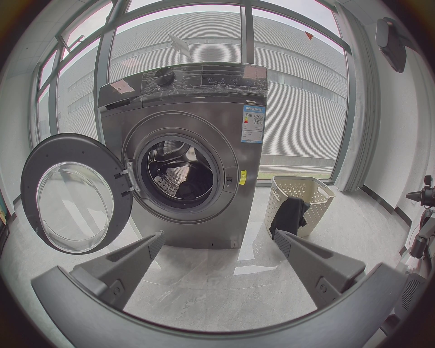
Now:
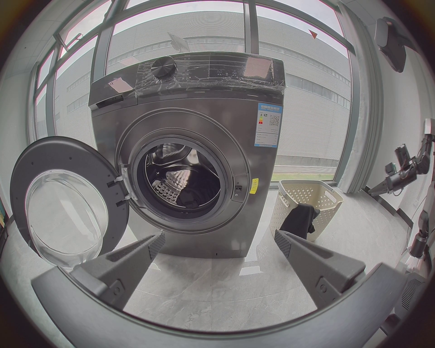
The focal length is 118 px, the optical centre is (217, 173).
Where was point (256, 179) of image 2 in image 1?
[244, 171]
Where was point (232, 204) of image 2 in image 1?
[224, 194]
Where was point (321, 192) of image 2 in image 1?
[314, 188]
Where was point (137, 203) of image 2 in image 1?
[140, 195]
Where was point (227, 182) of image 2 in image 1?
[219, 174]
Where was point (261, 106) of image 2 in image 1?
[246, 107]
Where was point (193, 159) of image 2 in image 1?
[191, 157]
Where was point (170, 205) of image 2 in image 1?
[170, 197]
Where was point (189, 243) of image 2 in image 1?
[186, 233]
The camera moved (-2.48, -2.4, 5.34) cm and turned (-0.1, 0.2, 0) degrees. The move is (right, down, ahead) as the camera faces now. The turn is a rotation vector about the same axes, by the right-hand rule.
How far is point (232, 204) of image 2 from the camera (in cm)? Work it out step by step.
In image 1: (224, 194)
Lens distortion: small
Without the rotation = (224, 194) rotated by (0.1, -0.2, 0) degrees = (224, 194)
Shift in y = 194 - 204 = -10 px
Pixels from centre = 194 - 173 = 21 px
Depth = (focal length * move down - pixels from centre * move ahead) / shift = (118 * (-2.4) - 21 * 5.34) / (-10) = (-283.2 - 112.14) / (-10) = -395.34 / (-10) = 39.5 cm
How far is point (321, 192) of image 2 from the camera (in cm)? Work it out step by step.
In image 1: (314, 188)
Lens distortion: too large to triangulate
Estimated depth: about 64.1 cm
